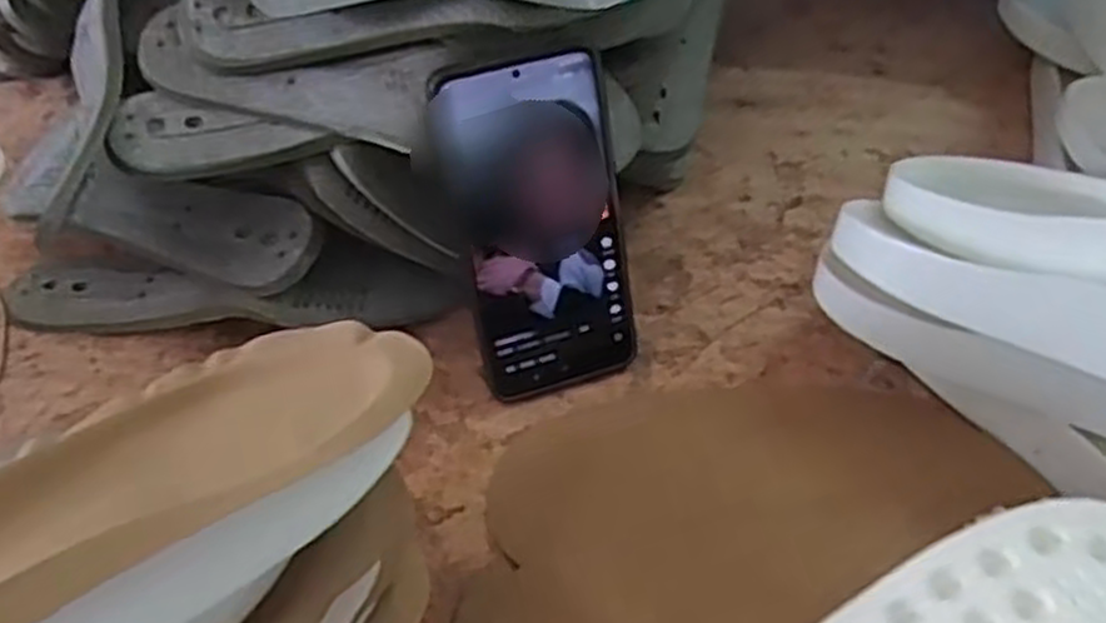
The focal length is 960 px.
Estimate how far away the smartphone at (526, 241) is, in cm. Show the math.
Edges: (502, 63), (572, 384)
Physical size parallel to the image plane ≈ 15.1 cm
Apparent size = √((572 - 502)² + (384 - 63)²) = 329 px
Distance from the camera = focal length × physical size / apparent size = 960 × 15.1 / 329 = 44.1 cm
